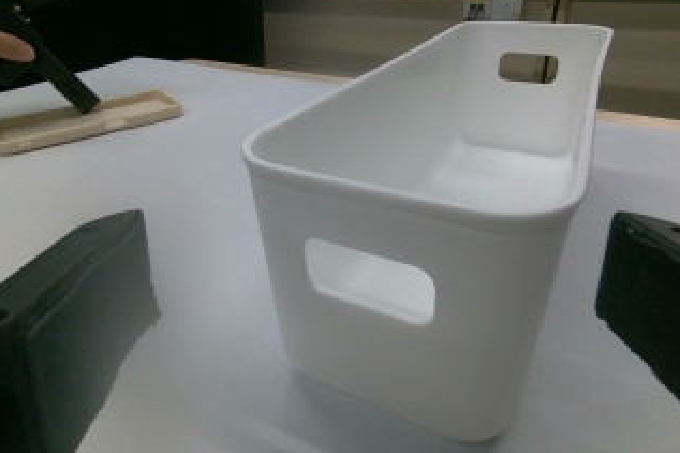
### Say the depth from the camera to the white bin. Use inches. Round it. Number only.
5

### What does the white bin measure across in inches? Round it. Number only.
4

